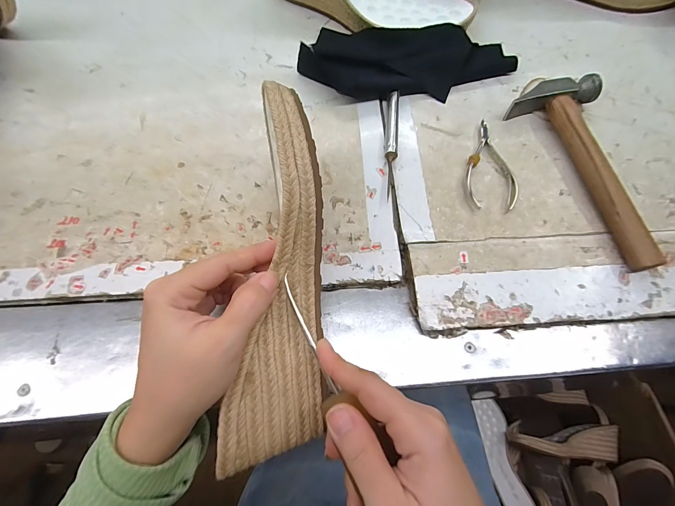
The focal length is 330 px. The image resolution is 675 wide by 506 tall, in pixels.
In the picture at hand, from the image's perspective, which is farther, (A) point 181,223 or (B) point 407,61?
(B) point 407,61

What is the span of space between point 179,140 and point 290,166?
0.186 metres

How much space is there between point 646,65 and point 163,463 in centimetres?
58.6

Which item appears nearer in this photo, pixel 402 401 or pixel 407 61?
pixel 402 401

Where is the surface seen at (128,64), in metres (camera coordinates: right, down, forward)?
(-0.232, -0.210, 0.364)

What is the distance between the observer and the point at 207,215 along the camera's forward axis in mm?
290

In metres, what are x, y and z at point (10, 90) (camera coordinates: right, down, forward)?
(-0.343, -0.170, 0.344)

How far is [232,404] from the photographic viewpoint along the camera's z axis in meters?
0.200

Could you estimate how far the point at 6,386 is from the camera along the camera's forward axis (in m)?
0.255

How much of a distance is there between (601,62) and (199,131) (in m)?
0.449

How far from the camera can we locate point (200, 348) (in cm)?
18.0

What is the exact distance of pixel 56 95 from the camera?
344 mm

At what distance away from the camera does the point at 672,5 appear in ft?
1.304

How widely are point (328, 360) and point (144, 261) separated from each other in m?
0.182

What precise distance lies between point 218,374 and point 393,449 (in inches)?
4.07

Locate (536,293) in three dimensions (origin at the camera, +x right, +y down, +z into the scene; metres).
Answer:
(0.165, 0.034, 0.270)

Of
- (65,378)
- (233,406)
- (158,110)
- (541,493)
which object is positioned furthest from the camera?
(541,493)

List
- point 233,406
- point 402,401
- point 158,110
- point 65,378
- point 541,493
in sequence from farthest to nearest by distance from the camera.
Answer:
point 541,493 → point 158,110 → point 65,378 → point 233,406 → point 402,401

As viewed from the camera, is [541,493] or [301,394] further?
[541,493]

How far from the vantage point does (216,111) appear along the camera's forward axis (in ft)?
1.104

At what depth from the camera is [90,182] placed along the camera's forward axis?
30.2 cm

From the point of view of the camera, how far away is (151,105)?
34.0 cm

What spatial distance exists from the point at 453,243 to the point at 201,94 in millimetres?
297
